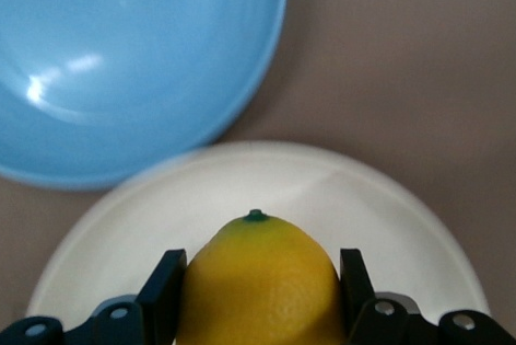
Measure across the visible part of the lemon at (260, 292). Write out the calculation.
True size ~ 5.0 cm
Edge pixels: (183, 292), (339, 292)
Size in the image = 339 - 183 = 156 px
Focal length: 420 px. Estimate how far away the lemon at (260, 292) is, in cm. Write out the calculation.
Distance = focal length * true size / size in the image = 420 * 5.0 / 156 = 13.5 cm
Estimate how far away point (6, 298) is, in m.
0.226
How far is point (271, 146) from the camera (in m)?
0.200
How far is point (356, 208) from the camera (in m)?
0.208
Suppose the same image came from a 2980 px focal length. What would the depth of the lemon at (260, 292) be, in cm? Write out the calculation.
Distance = focal length * true size / size in the image = 2980 * 5.0 / 156 = 95.5 cm
